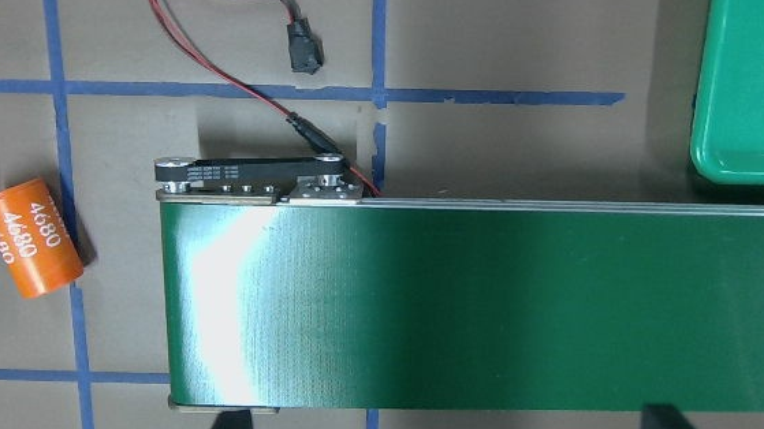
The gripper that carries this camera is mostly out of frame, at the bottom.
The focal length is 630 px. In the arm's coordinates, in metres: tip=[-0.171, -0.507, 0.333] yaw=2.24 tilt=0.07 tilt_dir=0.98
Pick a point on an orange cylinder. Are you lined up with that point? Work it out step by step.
Orange cylinder: at (23, 219)
Spot straight below the gripper: (405, 207)
Error right in the picture ≈ -0.273 m
Error up in the picture ≈ -0.008 m
Picture right, in the arm's axes = (cos(yaw), sin(yaw)) = (cos(2.24), sin(2.24)) = (-0.620, 0.784)
Picture up, in the arm's axes = (-sin(yaw), cos(yaw)) = (-0.784, -0.620)
Move = error right · picture right + error up · picture up = -0.273 · (-0.620, 0.784) + (-0.008) · (-0.784, -0.620) = (0.176, -0.209) m
New position = tip + move = (-0.171, -0.507) + (0.176, -0.209) = (0.005, -0.716) m
Distance to move = √(0.176² + (-0.209)²) = 0.273 m
Lined up (within 0.02 m)? 0.273 ≥ 0.02, so no
